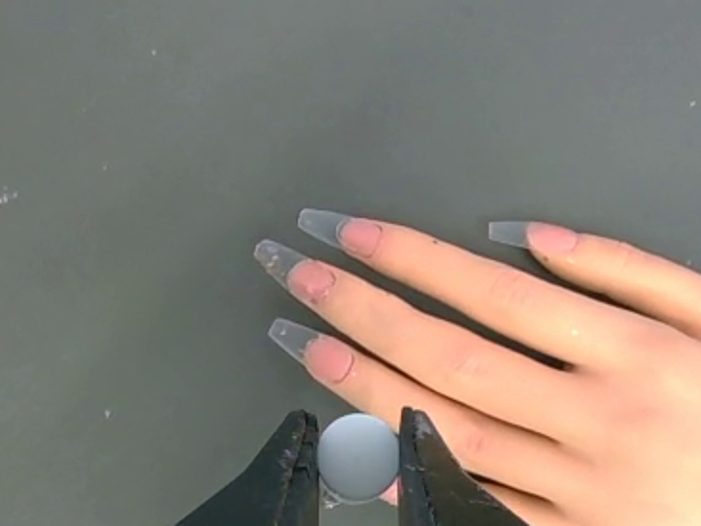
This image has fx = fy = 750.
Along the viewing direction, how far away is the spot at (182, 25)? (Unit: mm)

I'd estimate 207 millimetres.

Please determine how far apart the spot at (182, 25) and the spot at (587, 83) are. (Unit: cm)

Looks like 11.9 centimetres.

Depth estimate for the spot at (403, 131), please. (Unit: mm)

Close to 215 millimetres.

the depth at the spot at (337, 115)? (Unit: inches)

Estimated at 8.3 inches.

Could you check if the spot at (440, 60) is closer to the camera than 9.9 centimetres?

No

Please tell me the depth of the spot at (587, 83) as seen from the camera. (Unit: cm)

It's about 23.0 centimetres away.

